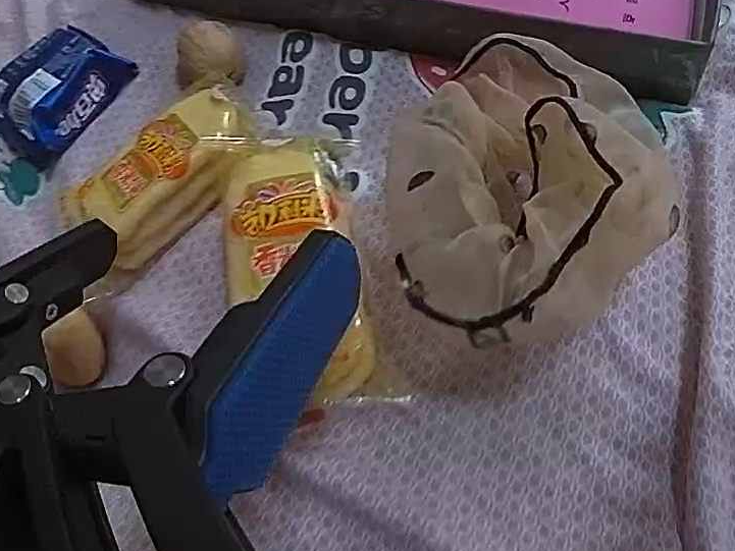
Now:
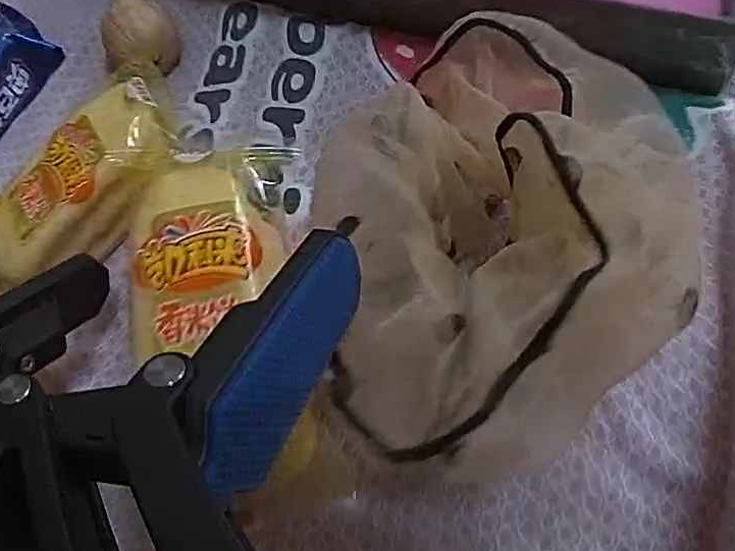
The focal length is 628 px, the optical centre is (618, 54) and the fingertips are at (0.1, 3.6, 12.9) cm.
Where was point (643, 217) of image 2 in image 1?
[641, 165]
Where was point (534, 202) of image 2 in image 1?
[556, 162]
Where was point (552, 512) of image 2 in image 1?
[561, 408]
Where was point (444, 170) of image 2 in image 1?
[487, 143]
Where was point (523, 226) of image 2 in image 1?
[547, 180]
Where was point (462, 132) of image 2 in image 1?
[495, 120]
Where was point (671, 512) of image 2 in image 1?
[654, 411]
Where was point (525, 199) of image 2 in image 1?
[548, 161]
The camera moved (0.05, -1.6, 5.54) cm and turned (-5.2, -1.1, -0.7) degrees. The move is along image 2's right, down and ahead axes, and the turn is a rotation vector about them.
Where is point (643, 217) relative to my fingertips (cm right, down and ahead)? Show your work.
Match in image 1: (641, 165)
Lens distortion: small
Corrected for the turn = (641, 165) rotated by (5.2, 1.1, 0.7) degrees = (652, 107)
Parallax in y = 107 − 217 = -110 px
Pixels from centre = 107 − 54 = 53 px
Depth = (focal length × move down − pixels from centre × move ahead) / parallax = (628 × (-1.6) − 53 × 5.54) / (-110) = (-1004.8 − 293.62) / (-110) = -1298.42 / (-110) = 11.8 cm
Right of the camera = (x − centre x) × depth / focal length = (643 − 618) × 11.8 / 628 = 0.5 cm
Down from the camera = (y − centre y) × depth / focal length = (217 − 54) × 11.8 / 628 = 3.1 cm
Offset = (right, down, depth) − fingertips = (0.5, 3.1, 11.8) − (0.1, 3.6, 12.9) = (0.4, -0.5, -1.1) cm
Between the fingers? yes
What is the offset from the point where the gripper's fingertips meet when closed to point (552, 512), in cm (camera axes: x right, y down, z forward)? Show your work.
Match in image 1: (561, 408)
Lens distortion: too large to triangulate
Depth by eye ≈ 11.3 cm
Right of the camera ≈ -1.5 cm
Down from the camera ≈ 10.3 cm
Offset = (right, down, depth) − fingertips = (-1.5, 10.3, 11.3) − (0.1, 3.6, 12.9) = (-1.6, 6.7, -1.6) cm
Between the fingers? no
